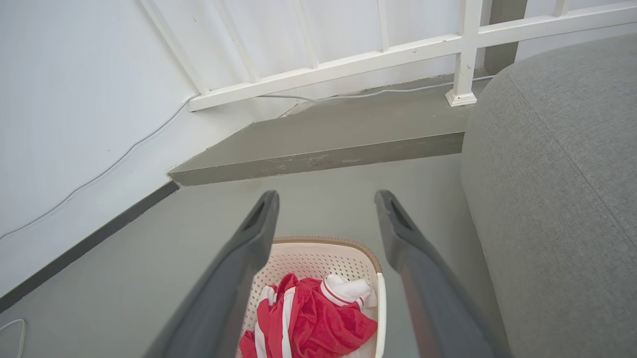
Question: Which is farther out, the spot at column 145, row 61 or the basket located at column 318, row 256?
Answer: spot at column 145, row 61

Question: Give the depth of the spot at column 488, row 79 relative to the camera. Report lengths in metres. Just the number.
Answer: 0.750

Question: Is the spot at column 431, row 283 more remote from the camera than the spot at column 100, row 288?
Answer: nope

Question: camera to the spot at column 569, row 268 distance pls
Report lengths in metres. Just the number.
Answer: 0.194

